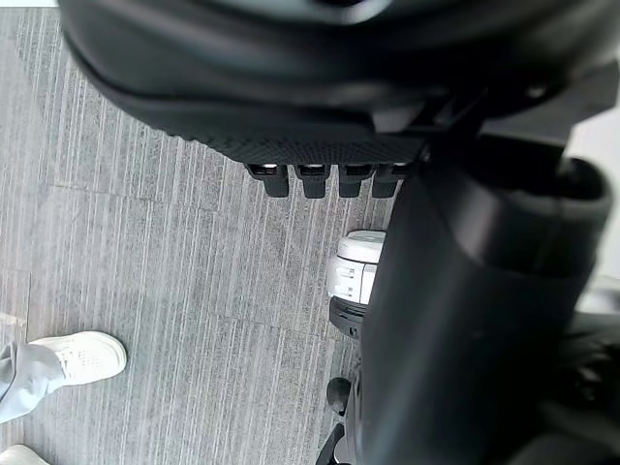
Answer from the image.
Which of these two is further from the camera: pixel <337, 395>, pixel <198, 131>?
pixel <337, 395>

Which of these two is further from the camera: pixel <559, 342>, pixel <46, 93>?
pixel <46, 93>

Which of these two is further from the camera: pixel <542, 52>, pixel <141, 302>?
pixel <141, 302>

